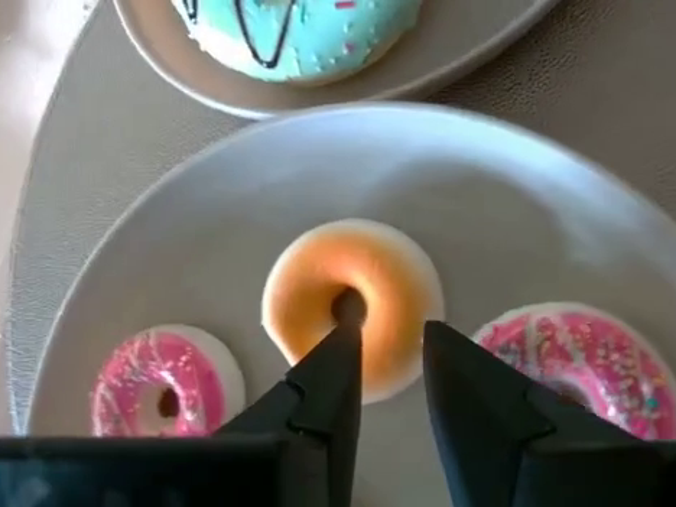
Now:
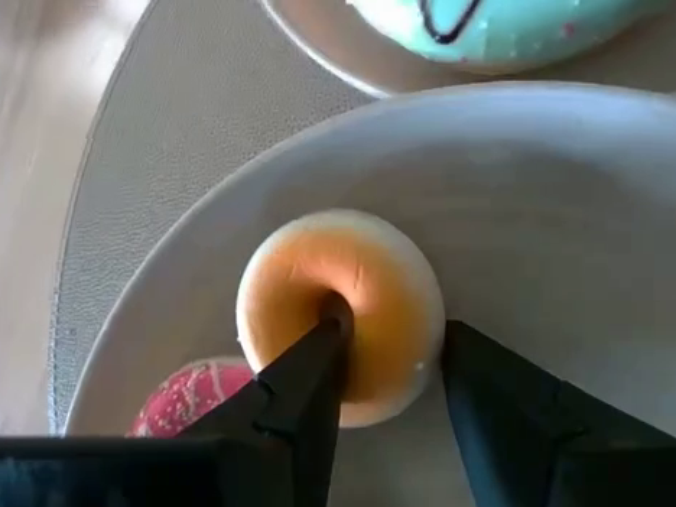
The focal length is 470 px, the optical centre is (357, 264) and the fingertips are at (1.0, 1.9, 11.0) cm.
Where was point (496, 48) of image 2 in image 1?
[306, 66]
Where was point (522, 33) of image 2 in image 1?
[319, 54]
